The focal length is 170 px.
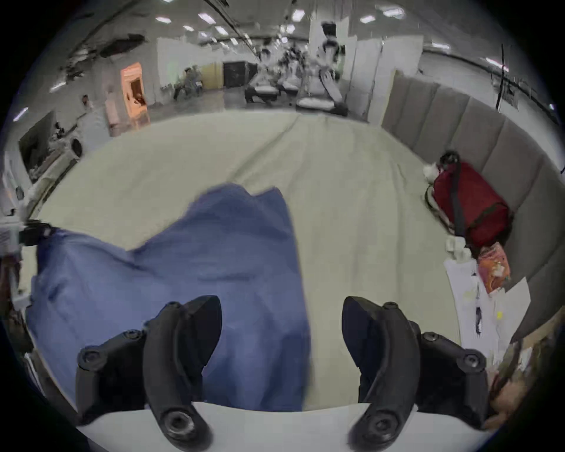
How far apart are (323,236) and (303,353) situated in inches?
5.77

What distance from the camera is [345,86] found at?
8.941 ft

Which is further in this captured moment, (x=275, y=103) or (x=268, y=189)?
(x=275, y=103)

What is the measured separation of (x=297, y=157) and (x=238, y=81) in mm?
7984

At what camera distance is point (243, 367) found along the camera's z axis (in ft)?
0.380

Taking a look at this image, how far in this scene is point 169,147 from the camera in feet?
1.315

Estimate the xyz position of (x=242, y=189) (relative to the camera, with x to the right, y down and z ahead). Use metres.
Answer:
(-0.065, -0.060, 0.262)

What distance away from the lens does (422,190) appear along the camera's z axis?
326mm

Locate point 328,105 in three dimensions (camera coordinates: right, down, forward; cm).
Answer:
(57.7, -152.8, 170.1)

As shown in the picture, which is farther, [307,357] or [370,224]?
[370,224]

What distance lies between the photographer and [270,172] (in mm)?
312

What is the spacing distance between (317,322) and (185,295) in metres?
0.139

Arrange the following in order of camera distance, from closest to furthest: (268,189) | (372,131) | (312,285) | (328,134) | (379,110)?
(312,285) → (268,189) → (328,134) → (372,131) → (379,110)

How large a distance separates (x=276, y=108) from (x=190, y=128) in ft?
8.746

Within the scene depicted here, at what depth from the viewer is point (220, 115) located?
25.03 inches

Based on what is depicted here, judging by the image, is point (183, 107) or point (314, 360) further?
point (183, 107)

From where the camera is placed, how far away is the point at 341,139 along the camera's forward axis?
472 millimetres

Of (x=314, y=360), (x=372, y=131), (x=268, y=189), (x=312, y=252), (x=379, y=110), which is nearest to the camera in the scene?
(x=314, y=360)

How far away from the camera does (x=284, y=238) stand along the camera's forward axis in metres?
0.213

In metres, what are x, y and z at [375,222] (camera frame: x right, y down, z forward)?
(0.150, -0.007, 0.243)

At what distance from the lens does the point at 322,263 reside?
19.4cm

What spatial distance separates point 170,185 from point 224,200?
0.142 metres

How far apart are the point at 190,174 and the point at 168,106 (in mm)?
6354
